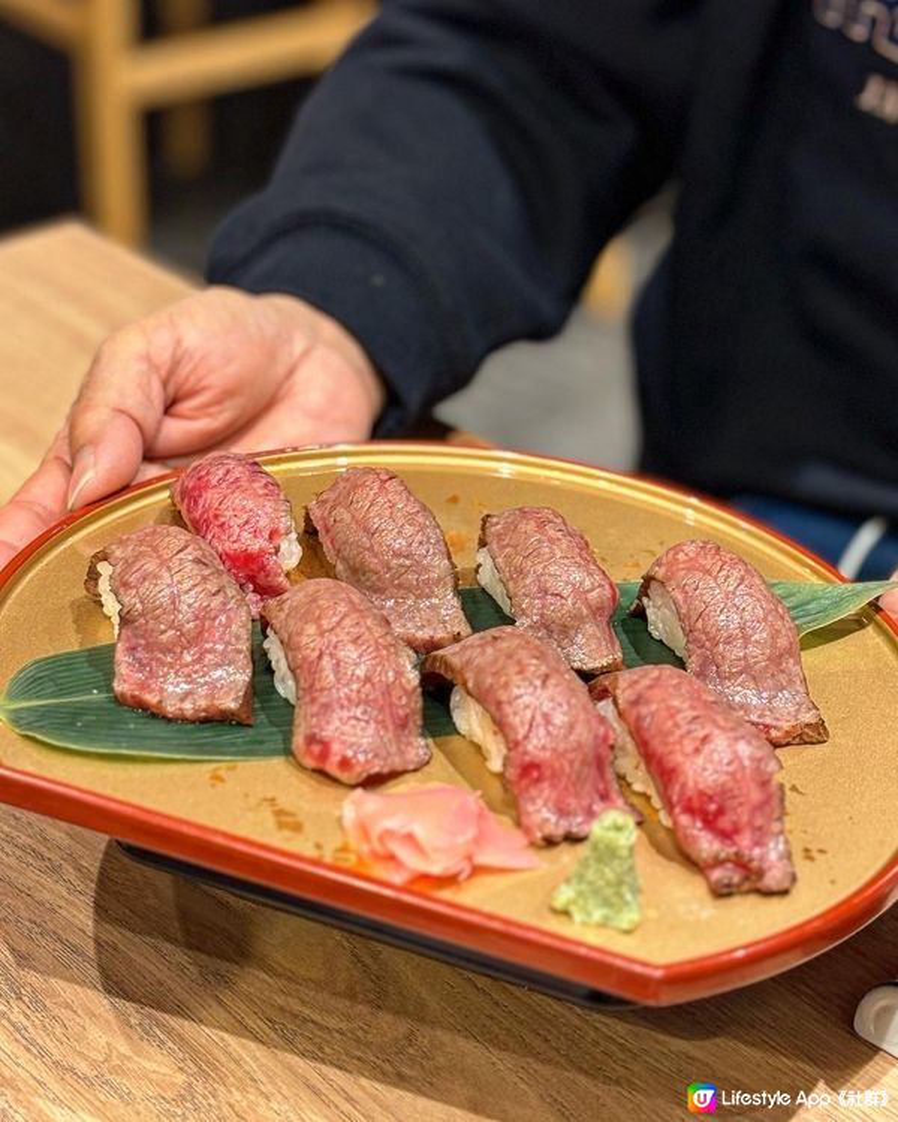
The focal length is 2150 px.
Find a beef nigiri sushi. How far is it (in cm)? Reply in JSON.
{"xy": [701, 774], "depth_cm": 55.5}
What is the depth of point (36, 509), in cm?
66.4
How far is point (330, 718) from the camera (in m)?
0.569
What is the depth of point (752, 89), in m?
0.811
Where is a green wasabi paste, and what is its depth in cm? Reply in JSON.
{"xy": [603, 877], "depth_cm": 52.7}
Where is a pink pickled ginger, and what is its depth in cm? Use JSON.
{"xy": [430, 834], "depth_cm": 53.7}
